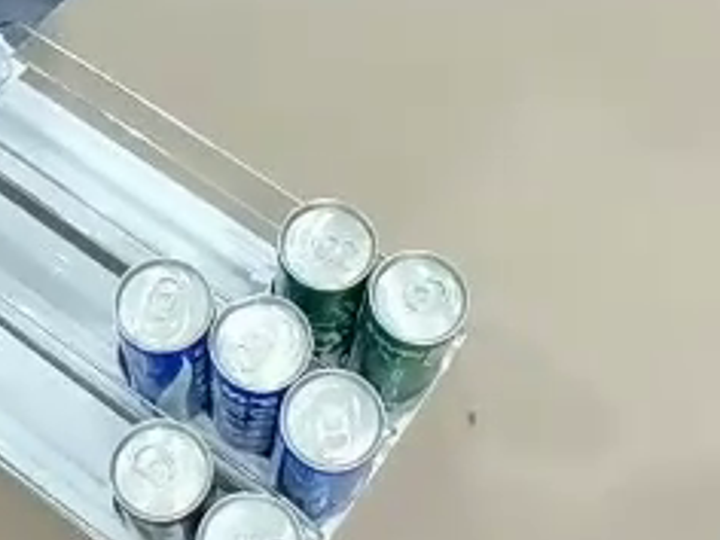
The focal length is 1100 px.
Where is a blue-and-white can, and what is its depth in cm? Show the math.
Pixel: (160, 297)
Edge pixels: (120, 340), (205, 340)
Span in the image = 205 − 120 = 85 px
Physical span ≈ 4.3 cm
Distance from the camera = focal length × physical span ÷ span in the image = 1100 × 4.3 ÷ 85 = 55.6 cm
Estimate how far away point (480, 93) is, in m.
0.773
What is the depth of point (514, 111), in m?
0.768
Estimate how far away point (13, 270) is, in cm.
70.0
